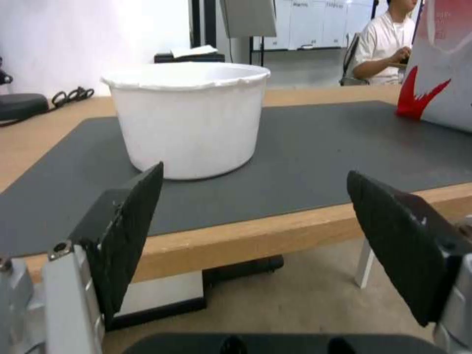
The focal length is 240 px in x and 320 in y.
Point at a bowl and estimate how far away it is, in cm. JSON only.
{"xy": [187, 123], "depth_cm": 27.5}
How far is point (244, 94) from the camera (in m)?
0.295
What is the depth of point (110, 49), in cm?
73.0
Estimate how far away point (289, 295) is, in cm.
118.0
